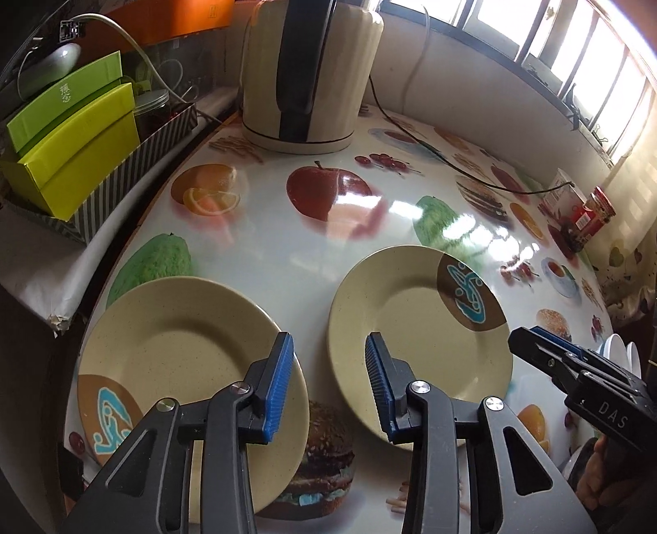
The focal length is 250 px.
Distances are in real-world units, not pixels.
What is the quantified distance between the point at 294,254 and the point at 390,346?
3.71 inches

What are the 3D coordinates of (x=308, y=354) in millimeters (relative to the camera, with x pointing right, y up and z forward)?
(-11, -49, 149)

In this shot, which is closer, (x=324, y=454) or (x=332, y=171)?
(x=324, y=454)

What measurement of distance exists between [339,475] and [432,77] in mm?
559

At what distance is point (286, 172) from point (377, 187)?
95 millimetres

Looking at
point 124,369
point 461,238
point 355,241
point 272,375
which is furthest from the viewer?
point 461,238

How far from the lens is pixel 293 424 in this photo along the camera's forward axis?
112 mm

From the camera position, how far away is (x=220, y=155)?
9.16 inches

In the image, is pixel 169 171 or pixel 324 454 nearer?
pixel 324 454

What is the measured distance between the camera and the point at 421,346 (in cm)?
15.8

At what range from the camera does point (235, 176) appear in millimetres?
219

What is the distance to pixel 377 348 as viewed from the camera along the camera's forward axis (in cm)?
10.2

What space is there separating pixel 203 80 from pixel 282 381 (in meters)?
0.483

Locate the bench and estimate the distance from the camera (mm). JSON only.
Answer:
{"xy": [287, 242], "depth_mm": 189}

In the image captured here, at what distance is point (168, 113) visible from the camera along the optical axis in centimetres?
23.2

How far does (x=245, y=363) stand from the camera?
129 millimetres

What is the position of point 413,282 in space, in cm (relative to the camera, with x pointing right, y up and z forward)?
(6.4, -0.6, 17.9)

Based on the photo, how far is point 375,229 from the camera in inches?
8.40
